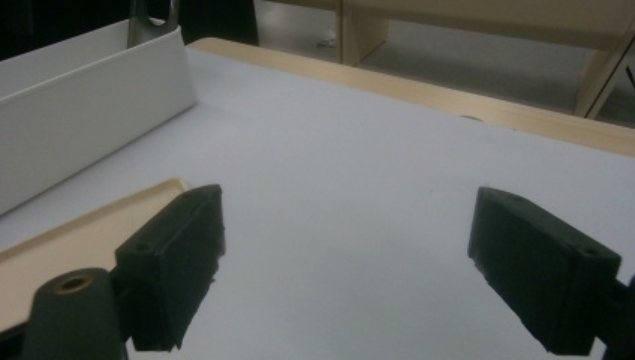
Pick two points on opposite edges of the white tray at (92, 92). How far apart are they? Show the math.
Actual size ≈ 13.6 cm
Edges: (48, 46), (108, 154)
Size in pixels = √((108 - 48)² + (154 - 46)²) = 124 px
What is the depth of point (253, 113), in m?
0.402
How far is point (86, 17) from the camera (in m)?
0.884
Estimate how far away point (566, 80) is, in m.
1.757
